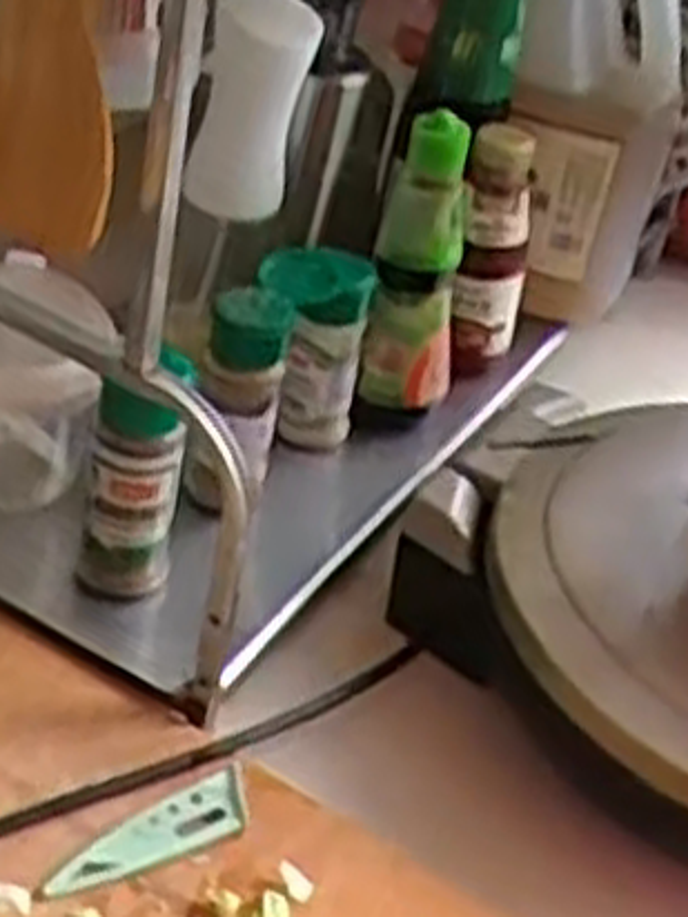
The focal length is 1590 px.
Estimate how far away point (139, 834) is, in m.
0.612
